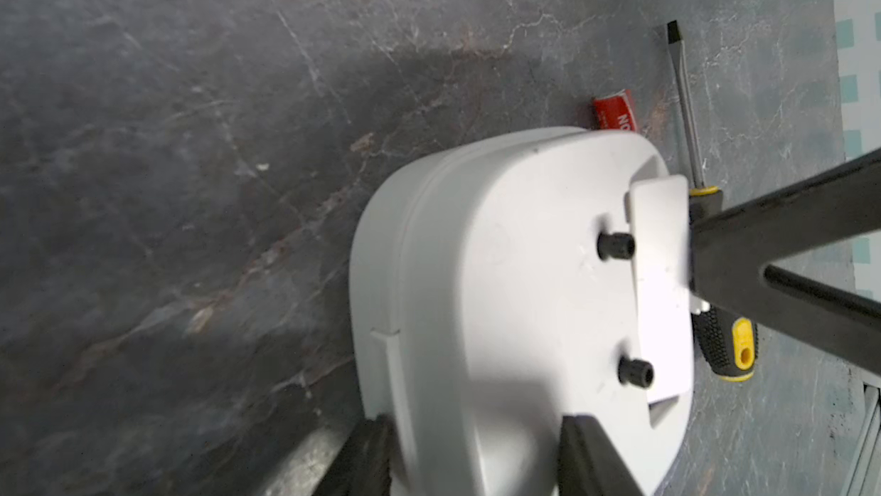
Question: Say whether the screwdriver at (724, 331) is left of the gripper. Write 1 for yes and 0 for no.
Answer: 0

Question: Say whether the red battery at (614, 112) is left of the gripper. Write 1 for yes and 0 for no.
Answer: 0

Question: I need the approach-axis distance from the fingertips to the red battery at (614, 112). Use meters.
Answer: Around 0.105m forward.

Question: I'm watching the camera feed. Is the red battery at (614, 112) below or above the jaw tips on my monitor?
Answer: The red battery at (614, 112) appears above the jaw tips in the image.

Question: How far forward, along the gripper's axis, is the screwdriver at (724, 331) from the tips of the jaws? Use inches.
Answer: Looks like 3.9in.

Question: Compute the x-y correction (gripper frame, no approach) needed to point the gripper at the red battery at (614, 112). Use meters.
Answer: The sideways and vertical offset from the gripper's axis to the red battery at (614, 112) is 0.054m right and 0.029m up.

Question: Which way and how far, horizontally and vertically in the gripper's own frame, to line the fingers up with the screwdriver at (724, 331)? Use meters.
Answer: It's 0.115m right and 0.066m down in the gripper's frame.

